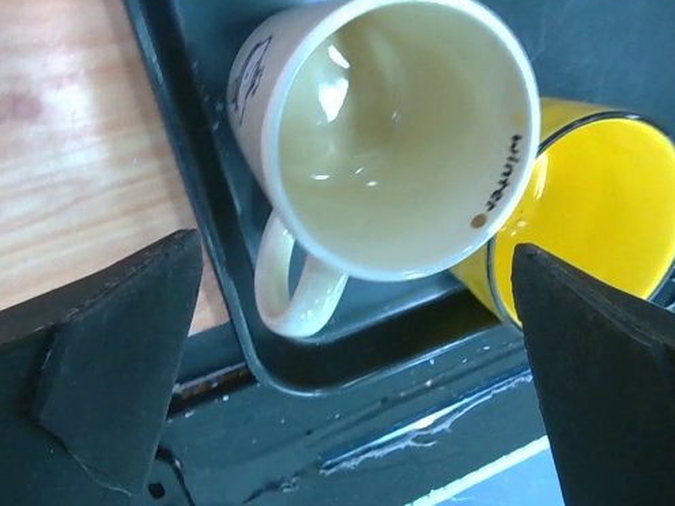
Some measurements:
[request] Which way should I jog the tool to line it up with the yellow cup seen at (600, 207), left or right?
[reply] Right.
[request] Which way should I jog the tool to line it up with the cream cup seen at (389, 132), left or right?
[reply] Right.
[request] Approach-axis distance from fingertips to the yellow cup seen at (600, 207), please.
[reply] ~2.4 in.
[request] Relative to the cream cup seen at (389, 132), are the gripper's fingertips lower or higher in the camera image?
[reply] Lower.
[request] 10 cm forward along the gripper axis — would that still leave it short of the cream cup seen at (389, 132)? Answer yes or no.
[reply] No.
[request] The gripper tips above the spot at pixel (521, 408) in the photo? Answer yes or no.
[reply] Yes.
